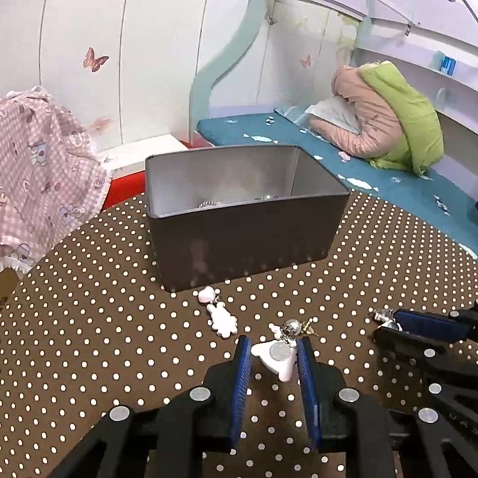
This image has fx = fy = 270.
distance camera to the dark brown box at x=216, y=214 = 15.1 cm
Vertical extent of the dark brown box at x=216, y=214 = 6.8 cm
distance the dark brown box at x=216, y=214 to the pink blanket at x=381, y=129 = 121.1 cm
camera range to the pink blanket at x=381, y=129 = 101.9 cm
